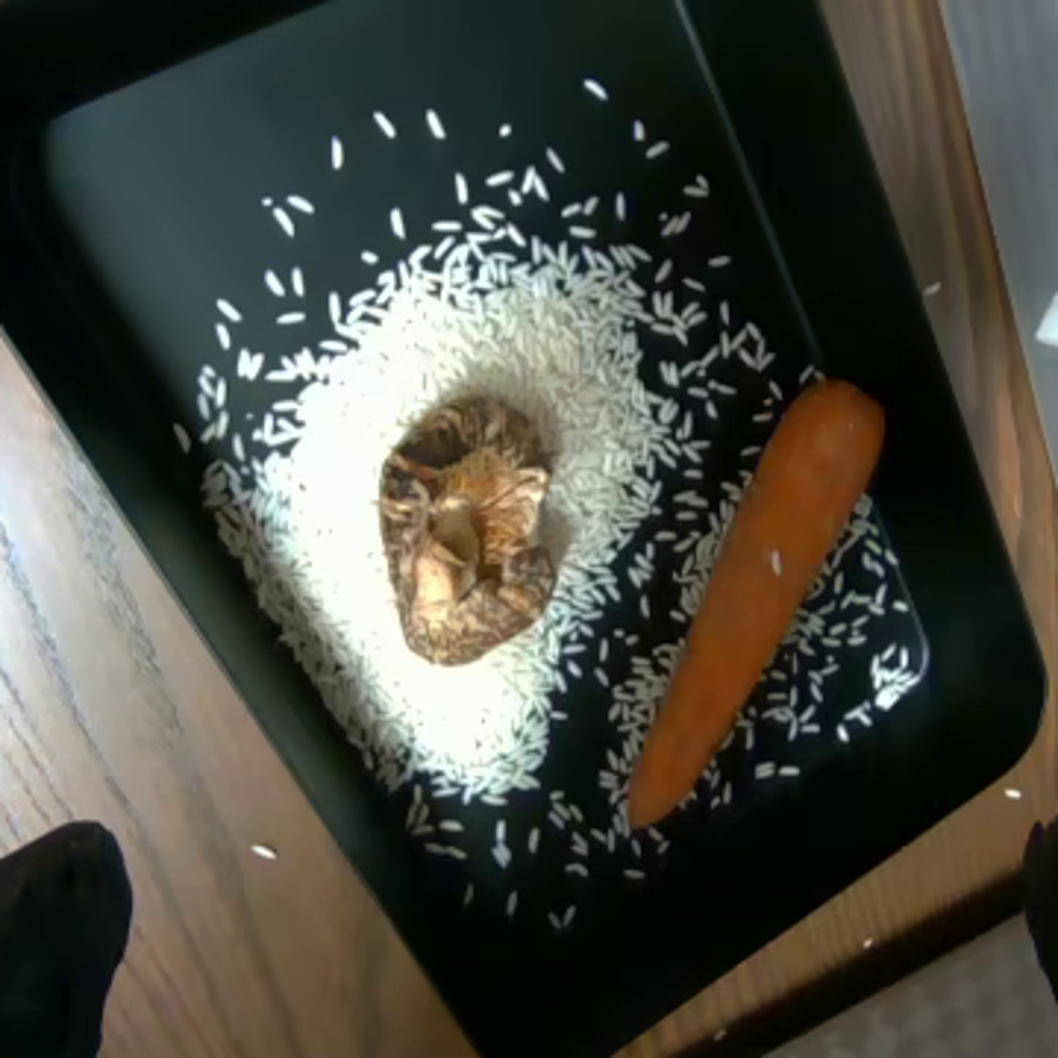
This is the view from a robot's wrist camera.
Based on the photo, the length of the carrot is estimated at 13.1 centimetres.
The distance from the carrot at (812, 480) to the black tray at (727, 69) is 10.9 centimetres.
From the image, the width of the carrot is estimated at 2.4 centimetres.
